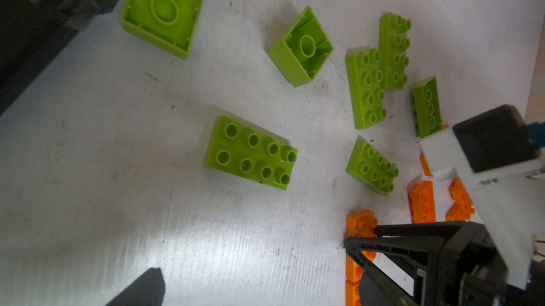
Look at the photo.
[request] If the orange brick seen at (x=421, y=197) and the small green square brick seen at (x=302, y=49) swapped places, on which side of the small green square brick seen at (x=302, y=49) would the orange brick seen at (x=421, y=197) then be in the image, left or right? Answer in JSON.
[reply] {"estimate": "left"}
[request] To tow the orange brick seen at (x=421, y=197) toward the nearer side edge of the picture, do you pull it left? Answer in JSON.
[reply] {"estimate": "no"}
[request] Reading the photo as a north-up map, which of the small green square brick seen at (x=302, y=49) or the orange brick seen at (x=421, y=197) would you reach first when walking in from its southern edge? Answer in JSON.
[reply] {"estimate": "the orange brick"}
